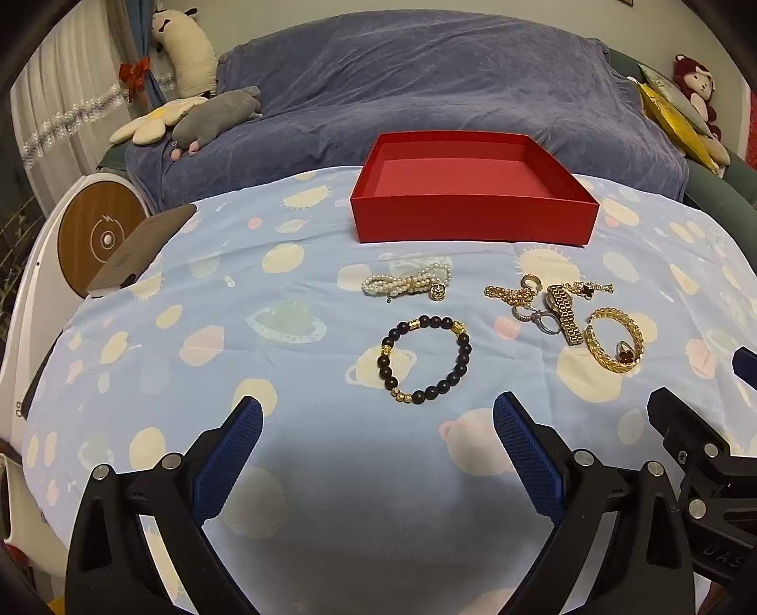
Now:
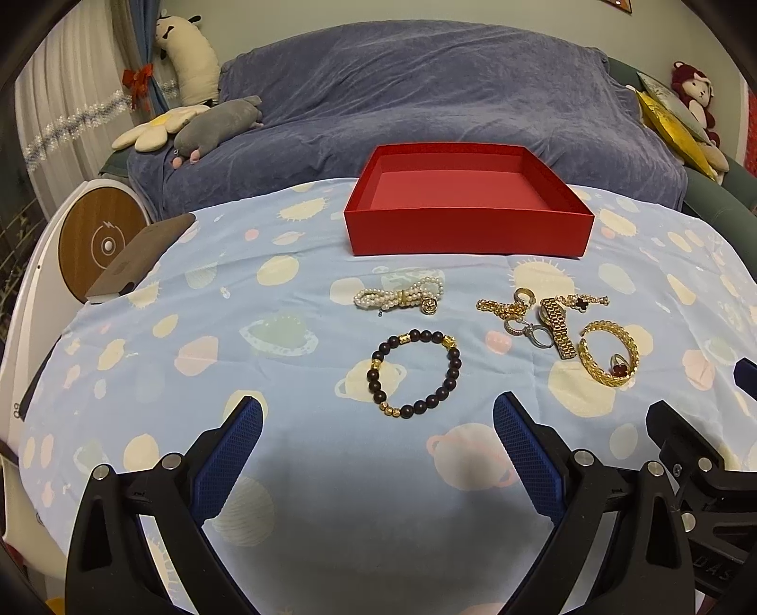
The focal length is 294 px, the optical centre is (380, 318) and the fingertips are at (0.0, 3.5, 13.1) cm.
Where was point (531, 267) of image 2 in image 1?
[537, 254]
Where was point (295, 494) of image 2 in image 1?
[306, 482]
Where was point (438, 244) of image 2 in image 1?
[445, 231]
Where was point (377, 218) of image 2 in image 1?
[383, 205]
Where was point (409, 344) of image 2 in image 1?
[418, 330]
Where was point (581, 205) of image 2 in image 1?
[586, 194]
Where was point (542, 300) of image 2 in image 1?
[549, 287]
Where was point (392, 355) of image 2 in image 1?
[402, 341]
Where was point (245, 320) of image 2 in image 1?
[252, 308]
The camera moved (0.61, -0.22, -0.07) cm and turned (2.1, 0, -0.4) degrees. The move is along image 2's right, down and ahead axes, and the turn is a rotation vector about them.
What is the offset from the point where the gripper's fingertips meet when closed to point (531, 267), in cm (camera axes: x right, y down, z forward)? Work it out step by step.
Same point in image 1: (537, 254)
Lens distortion: too large to triangulate
Depth by eye ≈ 24.2 cm
Right of the camera ≈ 13.9 cm
Down from the camera ≈ -4.7 cm
Offset = (right, down, depth) − fingertips = (13.9, -4.7, 24.2) − (0.0, 3.5, 13.1) = (13.9, -8.2, 11.1) cm
Between the fingers? no
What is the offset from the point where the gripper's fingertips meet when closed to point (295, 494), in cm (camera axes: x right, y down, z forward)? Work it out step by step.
Same point in image 1: (306, 482)
Lens distortion: too large to triangulate
Depth by eye ≈ 13.8 cm
Right of the camera ≈ -4.8 cm
Down from the camera ≈ 9.8 cm
Offset = (right, down, depth) − fingertips = (-4.8, 9.8, 13.8) − (0.0, 3.5, 13.1) = (-4.8, 6.3, 0.7) cm
Between the fingers? no
